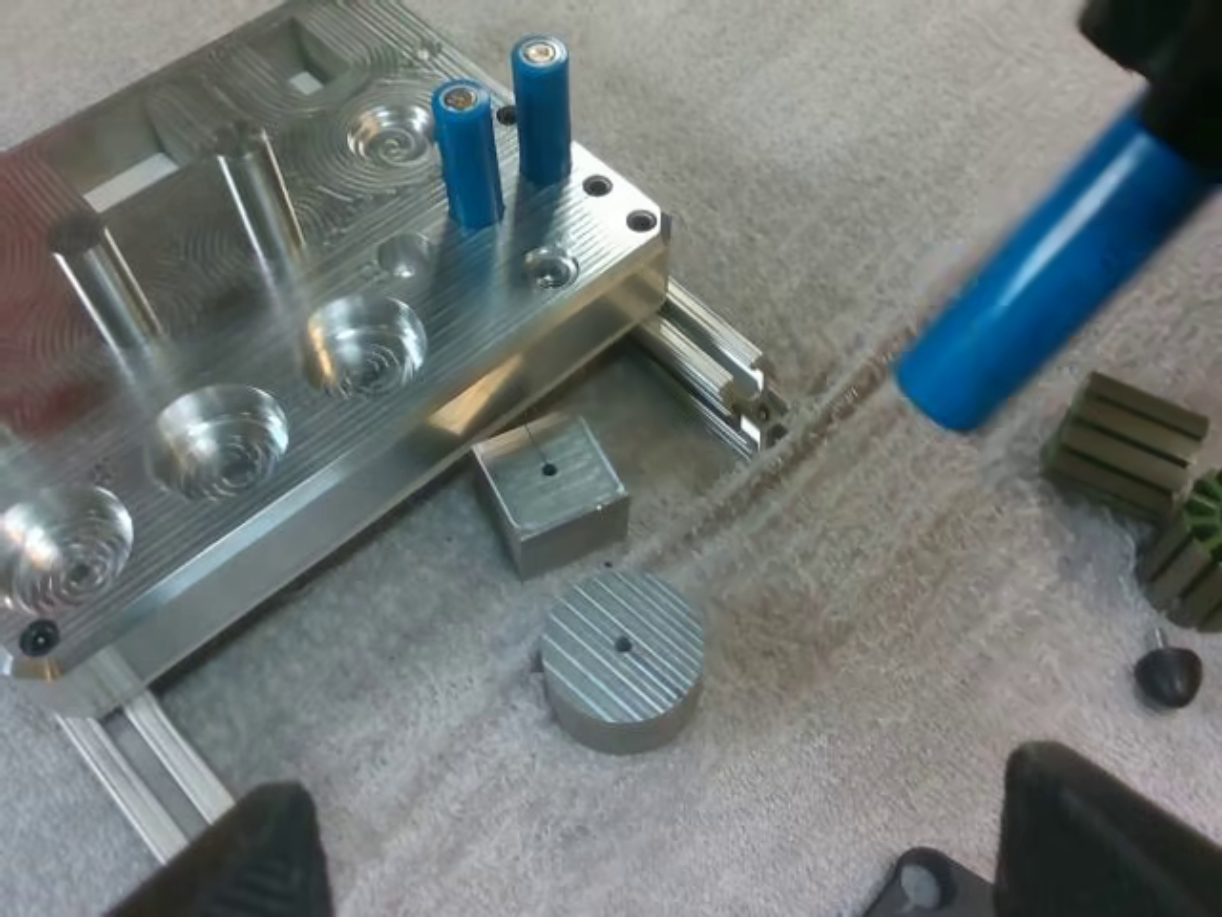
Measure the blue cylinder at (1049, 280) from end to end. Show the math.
True span: about 5.0 cm
Edges: (928, 413), (1171, 149)
Span in the image = sqrt((1171 - 928)^2 + (413 - 149)^2) = 359 px
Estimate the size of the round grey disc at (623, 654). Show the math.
True span: about 5.4 cm
Edges: (623, 574), (623, 753)
Span in the image = 753 - 574 = 179 px
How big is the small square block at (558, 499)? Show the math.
True span: about 4.6 cm
Edges: (526, 427), (583, 554)
Span in the image = sqrt((583 - 526)^2 + (554 - 427)^2) = 139 px
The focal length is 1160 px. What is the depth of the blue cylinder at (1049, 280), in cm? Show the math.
Depth = focal length * true span / span in the image = 1160 * 5.0 / 359 = 16.2 cm
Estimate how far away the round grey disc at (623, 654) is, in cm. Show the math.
Depth = focal length * true span / span in the image = 1160 * 5.4 / 179 = 35.0 cm
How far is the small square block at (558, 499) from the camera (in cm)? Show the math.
Depth = focal length * true span / span in the image = 1160 * 4.6 / 139 = 38.4 cm
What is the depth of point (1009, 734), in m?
0.36
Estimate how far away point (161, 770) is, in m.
0.33
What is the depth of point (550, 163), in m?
0.40
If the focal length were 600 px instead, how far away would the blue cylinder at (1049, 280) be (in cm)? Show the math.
Depth = focal length * true span / span in the image = 600 * 5.0 / 359 = 8.4 cm
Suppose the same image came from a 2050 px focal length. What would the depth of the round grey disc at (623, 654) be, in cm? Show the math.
Depth = focal length * true span / span in the image = 2050 * 5.4 / 179 = 61.8 cm
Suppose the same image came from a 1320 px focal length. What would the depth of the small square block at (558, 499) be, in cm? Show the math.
Depth = focal length * true span / span in the image = 1320 * 4.6 / 139 = 43.7 cm
